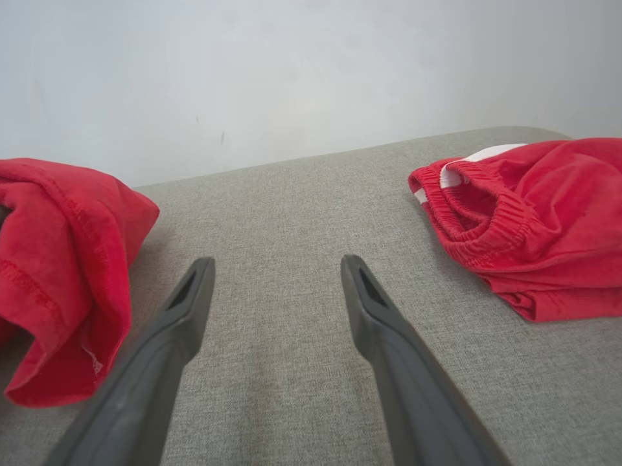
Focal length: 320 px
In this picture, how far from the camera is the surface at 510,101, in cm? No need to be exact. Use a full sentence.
The camera is separated from the surface at 510,101 by 54 centimetres.
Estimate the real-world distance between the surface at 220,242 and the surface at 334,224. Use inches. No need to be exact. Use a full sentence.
The segment joining the surface at 220,242 and the surface at 334,224 has a length of 4 inches.
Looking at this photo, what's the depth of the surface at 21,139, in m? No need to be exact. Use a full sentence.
The range from the camera to the surface at 21,139 is 0.50 metres.
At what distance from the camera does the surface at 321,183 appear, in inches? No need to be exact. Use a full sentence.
The surface at 321,183 appears at a camera distance of 13 inches.
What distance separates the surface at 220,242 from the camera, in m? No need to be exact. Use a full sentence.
In this image, the depth of the surface at 220,242 is roughly 0.25 metres.
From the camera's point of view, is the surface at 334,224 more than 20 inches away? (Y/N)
N
